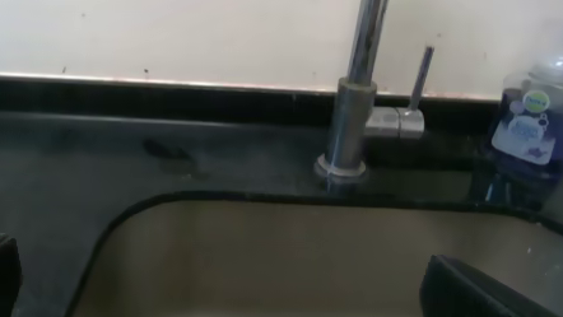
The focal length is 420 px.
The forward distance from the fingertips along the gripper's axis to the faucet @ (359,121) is 288 millimeters.
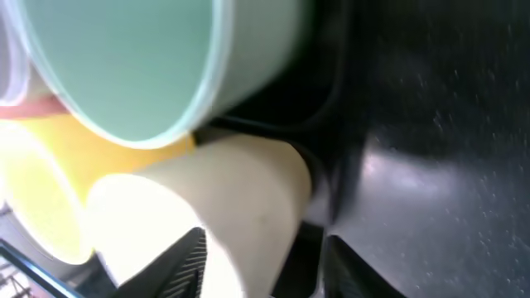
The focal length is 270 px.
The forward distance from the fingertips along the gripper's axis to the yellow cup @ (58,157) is 17 millimeters.
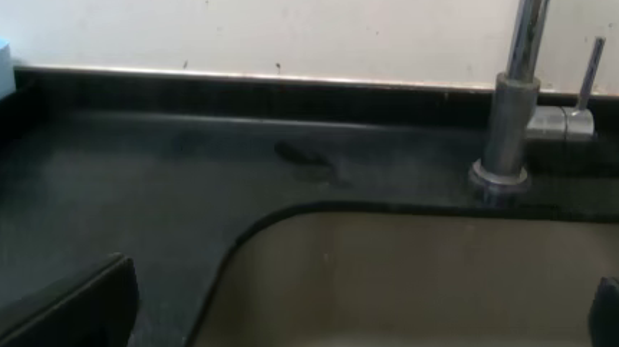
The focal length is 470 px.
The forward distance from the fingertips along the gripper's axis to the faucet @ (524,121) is 289 millimeters.
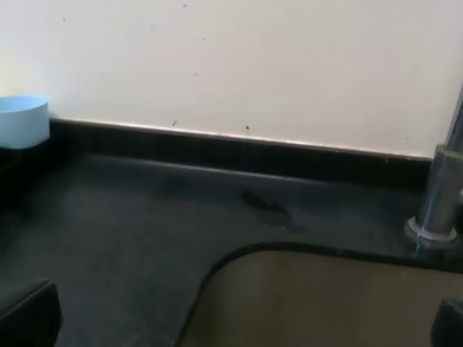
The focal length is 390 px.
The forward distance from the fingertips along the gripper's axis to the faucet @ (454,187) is 263 millimeters.
